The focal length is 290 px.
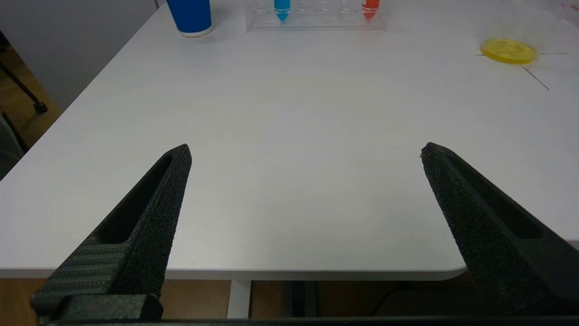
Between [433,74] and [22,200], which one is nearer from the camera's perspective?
[22,200]

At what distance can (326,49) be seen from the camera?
0.460 m

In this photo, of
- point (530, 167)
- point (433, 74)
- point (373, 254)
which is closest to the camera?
point (373, 254)

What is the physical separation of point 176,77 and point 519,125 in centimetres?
45.4

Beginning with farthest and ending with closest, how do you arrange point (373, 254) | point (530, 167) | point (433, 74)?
point (433, 74) → point (530, 167) → point (373, 254)

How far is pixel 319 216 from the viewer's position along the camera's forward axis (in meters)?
0.267

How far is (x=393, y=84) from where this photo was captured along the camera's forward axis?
15.77 inches

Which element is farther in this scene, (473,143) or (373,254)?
(473,143)

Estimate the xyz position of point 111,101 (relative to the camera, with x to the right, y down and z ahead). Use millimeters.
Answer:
(-239, -81, 395)

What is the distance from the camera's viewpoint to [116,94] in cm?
40.4

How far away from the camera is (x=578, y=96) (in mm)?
375

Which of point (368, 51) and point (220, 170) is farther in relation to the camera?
point (368, 51)

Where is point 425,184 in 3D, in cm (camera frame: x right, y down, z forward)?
(13.7, 2.3, 28.7)

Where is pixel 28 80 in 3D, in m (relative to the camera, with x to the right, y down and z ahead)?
(-1.795, -0.556, 2.011)

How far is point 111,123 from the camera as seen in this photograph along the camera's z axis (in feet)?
1.193

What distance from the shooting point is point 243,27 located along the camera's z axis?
51.3 cm

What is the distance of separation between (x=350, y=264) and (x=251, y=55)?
0.348m

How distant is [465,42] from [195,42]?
0.440 metres

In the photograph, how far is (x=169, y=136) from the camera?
0.345m

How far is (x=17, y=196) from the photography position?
292 millimetres

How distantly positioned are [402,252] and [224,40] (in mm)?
424

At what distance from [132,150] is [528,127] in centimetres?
46.1
